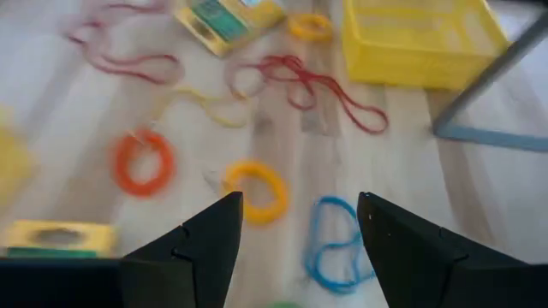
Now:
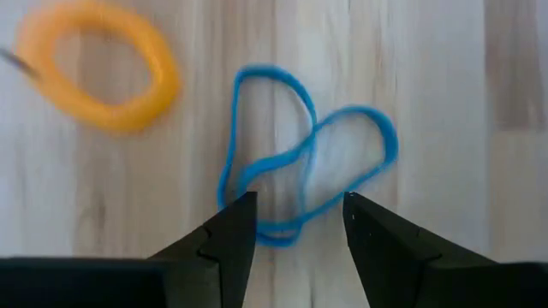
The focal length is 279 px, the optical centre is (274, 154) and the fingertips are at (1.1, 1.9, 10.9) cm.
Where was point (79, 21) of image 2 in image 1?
[247, 170]
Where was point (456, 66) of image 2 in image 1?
[434, 203]
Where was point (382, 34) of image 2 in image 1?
[390, 187]
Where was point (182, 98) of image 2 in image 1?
[290, 209]
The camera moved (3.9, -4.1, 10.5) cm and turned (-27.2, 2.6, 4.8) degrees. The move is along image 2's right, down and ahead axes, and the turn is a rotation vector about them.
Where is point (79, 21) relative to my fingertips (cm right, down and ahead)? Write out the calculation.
In image 1: (247, 170)
Lens distortion: small
Without the rotation = (247, 170) rotated by (27.2, -2.6, -4.8) degrees = (226, 33)
Shift in x = 226 - 79 = 147 px
Pixels from centre = 226 - 274 = -48 px
Depth = (focal length * move right - pixels from centre * move ahead) / shift = (279 * 3.9 - (-48) * 10.5) / 147 = (1088.1 - (-504)) / 147 = 1592.1 / 147 = 10.8 cm
Right of the camera ~ -7.7 cm
Down from the camera ~ -5.2 cm
From the fingertips = (right, down, depth) - fingertips = (-7.7, -5.2, 10.8) - (1.1, 1.9, 10.9) = (-8.8, -7.1, -0.1) cm
Would closing now pinch that exact spot? no
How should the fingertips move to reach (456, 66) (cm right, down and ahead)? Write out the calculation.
In image 1: (434, 203)
Lens distortion: small
Without the rotation = (434, 203) rotated by (27.2, -2.6, -4.8) degrees = (422, 54)
Shift in x = 422 - 456 = -34 px
Pixels from centre = 422 - 274 = 148 px
Depth = (focal length * move right - pixels from centre * move ahead) / shift = (279 * 3.9 - 148 * 10.5) / (-34) = (1088.1 - 1554) / (-34) = -465.9 / (-34) = 13.7 cm
Right of the camera = (x - centre x) * depth / focal length = (456 - 274) * 13.7 / 279 = 8.9 cm
Down from the camera = (y - centre y) * depth / focal length = (66 - 154) * 13.7 / 279 = -4.3 cm
From the fingertips = (right, down, depth) - fingertips = (8.9, -4.3, 13.7) - (1.1, 1.9, 10.9) = (7.8, -6.2, 2.8) cm
Would closing now pinch that exact spot? no
